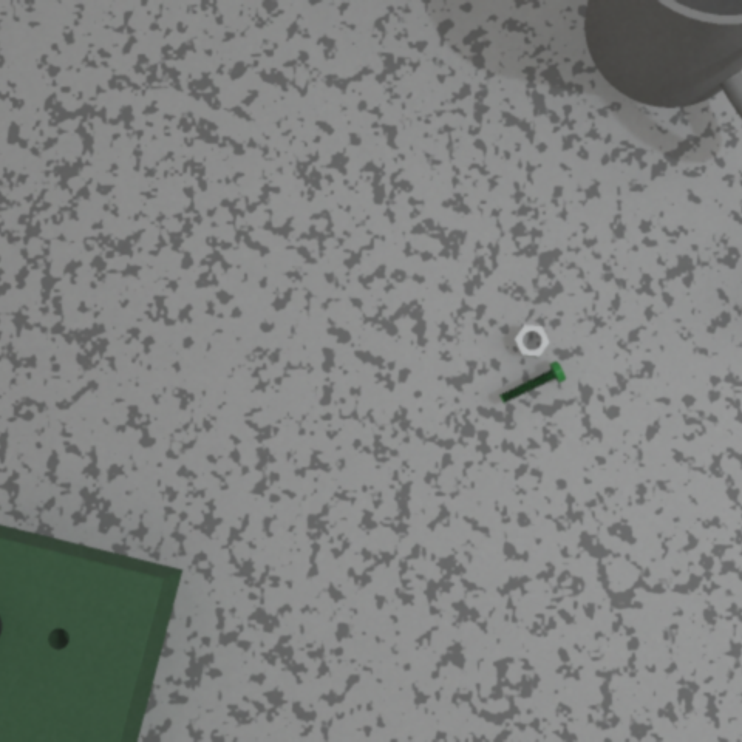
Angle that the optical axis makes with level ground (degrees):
83
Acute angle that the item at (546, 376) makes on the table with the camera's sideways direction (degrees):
26
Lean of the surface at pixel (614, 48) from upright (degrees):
2
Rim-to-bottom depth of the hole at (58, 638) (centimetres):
1.5
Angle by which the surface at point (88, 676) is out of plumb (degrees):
90
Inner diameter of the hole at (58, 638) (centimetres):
0.8
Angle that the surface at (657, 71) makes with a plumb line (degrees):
2
